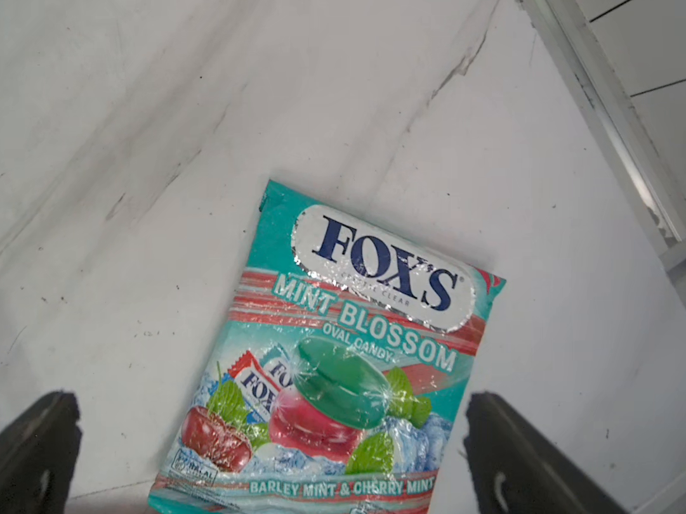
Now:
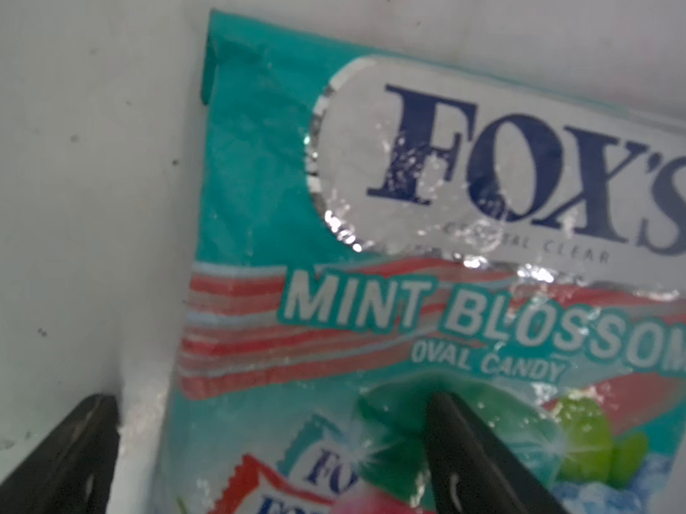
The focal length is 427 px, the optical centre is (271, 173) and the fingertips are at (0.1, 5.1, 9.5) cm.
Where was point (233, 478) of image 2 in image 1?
[240, 358]
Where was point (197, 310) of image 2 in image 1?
[242, 284]
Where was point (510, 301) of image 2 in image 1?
[367, 314]
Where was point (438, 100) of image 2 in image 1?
[342, 224]
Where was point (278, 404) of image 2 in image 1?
[264, 333]
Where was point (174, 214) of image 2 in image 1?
[241, 249]
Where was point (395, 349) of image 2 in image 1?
[315, 322]
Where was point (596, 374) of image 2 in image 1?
[405, 361]
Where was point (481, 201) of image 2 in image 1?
[356, 267]
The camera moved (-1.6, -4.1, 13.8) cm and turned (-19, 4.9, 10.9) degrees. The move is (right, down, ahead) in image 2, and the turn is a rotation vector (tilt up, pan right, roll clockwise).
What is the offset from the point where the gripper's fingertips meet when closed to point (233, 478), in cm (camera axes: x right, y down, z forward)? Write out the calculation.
In image 1: (240, 358)
Lens distortion: small
Without the rotation = (240, 358) rotated by (19, -4.9, -10.9) degrees = (227, 213)
Parallax in y = 213 - 478 = -265 px
Pixels from centre = 213 - 173 = 40 px
Depth = (focal length * move down - pixels from centre * move ahead) / parallax = (427 * (-4.1) - 40 * 13.8) / (-265) = (-1750.7 - 552) / (-265) = -2302.7 / (-265) = 8.7 cm
Right of the camera ≈ -0.8 cm
Down from the camera ≈ 5.8 cm
Offset = (right, down, depth) - fingertips = (-0.8, 5.8, 8.7) - (0.1, 5.1, 9.5) = (-0.9, 0.7, -0.8) cm
Would closing now pinch that exact spot? yes
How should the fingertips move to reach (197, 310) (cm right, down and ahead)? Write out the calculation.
In image 1: (242, 284)
Lens distortion: small
Without the rotation = (242, 284) rotated by (19, -4.9, -10.9) degrees = (214, 148)
Parallax in y = 148 - 310 = -162 px
Pixels from centre = 148 - 173 = -25 px
Depth = (focal length * move down - pixels from centre * move ahead) / parallax = (427 * (-4.1) - (-25) * 13.8) / (-162) = (-1750.7 - (-345)) / (-162) = -1405.7 / (-162) = 8.7 cm
Right of the camera ≈ -1.5 cm
Down from the camera ≈ 2.6 cm
Offset = (right, down, depth) - fingertips = (-1.5, 2.6, 8.7) - (0.1, 5.1, 9.5) = (-1.6, -2.5, -0.8) cm
Would closing now pinch that exact spot? no
